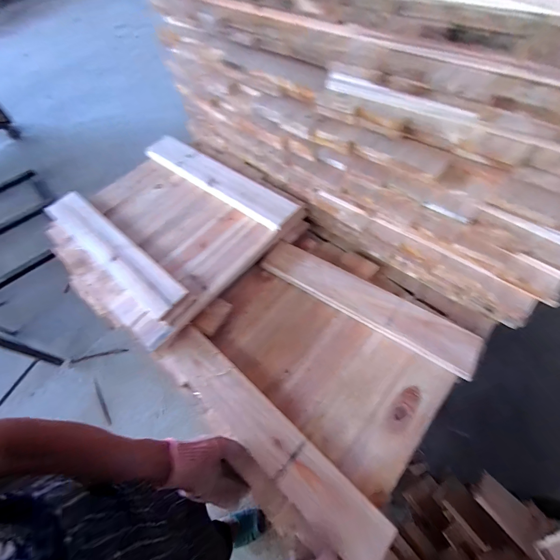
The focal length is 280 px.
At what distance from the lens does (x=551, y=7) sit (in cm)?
28.4

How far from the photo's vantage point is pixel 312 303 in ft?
2.12

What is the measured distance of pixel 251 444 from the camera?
0.49 metres

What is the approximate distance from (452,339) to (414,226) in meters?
0.23

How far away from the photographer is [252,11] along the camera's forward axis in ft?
1.72

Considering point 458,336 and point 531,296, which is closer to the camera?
point 531,296

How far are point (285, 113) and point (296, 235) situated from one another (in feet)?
0.93

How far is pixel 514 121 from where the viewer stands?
346 millimetres

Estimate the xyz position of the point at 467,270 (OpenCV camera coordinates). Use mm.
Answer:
(351, -17, 531)

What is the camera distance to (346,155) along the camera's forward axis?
534mm

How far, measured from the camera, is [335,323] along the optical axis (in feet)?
2.03

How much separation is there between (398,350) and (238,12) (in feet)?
2.43

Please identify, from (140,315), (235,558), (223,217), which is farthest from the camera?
(235,558)

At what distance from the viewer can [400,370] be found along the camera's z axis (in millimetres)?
552

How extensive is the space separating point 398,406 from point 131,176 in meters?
0.89

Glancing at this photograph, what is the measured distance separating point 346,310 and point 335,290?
53mm

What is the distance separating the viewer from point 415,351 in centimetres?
55.5

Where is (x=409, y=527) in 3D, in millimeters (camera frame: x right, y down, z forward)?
(308, 586, 671)

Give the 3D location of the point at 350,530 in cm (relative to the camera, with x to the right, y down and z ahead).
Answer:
(10.6, 37.6, 42.5)

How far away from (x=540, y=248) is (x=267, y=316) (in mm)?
494

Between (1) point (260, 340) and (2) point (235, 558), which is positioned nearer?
(1) point (260, 340)

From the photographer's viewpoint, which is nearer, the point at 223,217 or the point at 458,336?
the point at 458,336

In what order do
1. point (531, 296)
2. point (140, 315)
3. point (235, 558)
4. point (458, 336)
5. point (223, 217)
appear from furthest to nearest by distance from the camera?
point (235, 558) → point (223, 217) → point (140, 315) → point (458, 336) → point (531, 296)
